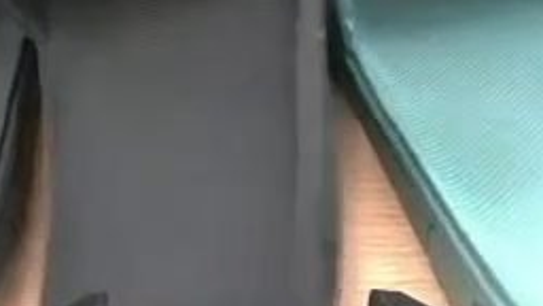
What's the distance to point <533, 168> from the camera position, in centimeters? Roughly 18.6 cm
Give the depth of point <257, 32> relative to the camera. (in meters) Roughly 0.198 m
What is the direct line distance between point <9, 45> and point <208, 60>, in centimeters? Roughly 7.4 cm
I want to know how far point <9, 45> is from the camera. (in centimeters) Roughly 22.2 cm
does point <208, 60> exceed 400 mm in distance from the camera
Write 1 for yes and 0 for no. 0
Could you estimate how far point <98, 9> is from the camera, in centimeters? Roughly 21.7 cm
